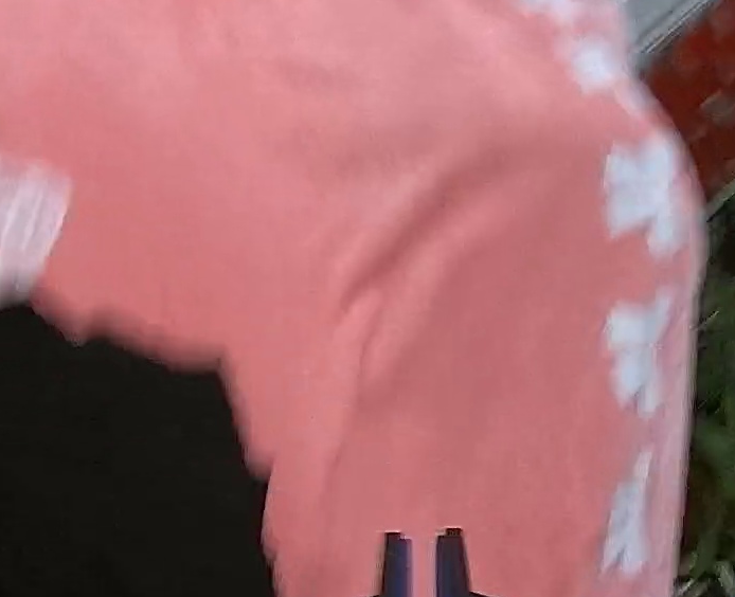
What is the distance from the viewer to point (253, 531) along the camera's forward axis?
0.973 ft

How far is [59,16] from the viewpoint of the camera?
0.497 metres

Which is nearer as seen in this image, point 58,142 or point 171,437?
point 171,437

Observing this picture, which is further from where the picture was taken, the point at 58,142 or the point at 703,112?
the point at 703,112

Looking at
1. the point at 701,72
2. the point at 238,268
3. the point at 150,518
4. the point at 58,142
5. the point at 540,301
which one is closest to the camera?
the point at 150,518

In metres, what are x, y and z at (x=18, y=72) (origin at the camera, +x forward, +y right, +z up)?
(0.413, -0.255, 0.172)

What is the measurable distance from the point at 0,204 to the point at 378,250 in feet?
0.964

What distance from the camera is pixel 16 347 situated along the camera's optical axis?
27.5cm

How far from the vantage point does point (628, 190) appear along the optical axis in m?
0.568

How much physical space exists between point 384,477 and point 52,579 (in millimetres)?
254

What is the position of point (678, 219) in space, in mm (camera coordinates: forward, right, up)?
(585, 297, 84)

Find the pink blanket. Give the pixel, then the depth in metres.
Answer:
[261, 103], 0.605 metres

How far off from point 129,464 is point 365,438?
0.198m

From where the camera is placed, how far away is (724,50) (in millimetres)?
814

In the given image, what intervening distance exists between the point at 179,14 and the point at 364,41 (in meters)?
0.203

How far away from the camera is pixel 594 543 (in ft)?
1.639

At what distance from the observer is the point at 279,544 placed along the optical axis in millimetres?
324

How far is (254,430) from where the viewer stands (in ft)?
1.214
